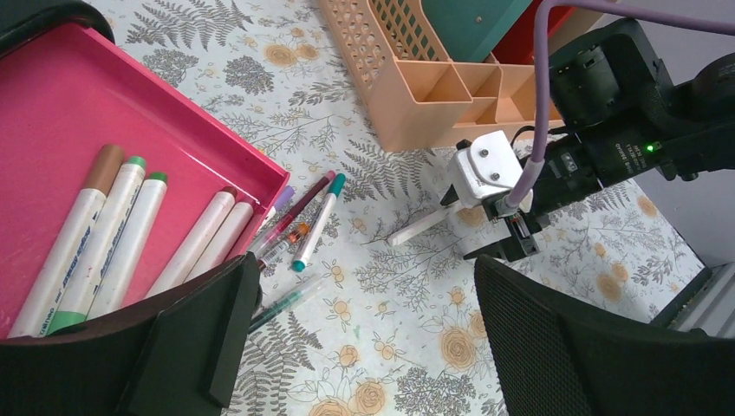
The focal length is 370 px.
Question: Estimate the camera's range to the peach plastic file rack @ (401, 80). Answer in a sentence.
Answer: I'd say 0.408 m.

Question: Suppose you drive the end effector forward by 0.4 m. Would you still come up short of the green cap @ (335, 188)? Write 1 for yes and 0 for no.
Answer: 0

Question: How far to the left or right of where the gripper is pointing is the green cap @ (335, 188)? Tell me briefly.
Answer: Close to 0.034 m to the left.

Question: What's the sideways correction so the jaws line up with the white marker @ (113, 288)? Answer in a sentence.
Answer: I'd say 0.132 m to the left.

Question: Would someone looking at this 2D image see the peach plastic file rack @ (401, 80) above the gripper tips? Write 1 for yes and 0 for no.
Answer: 1.

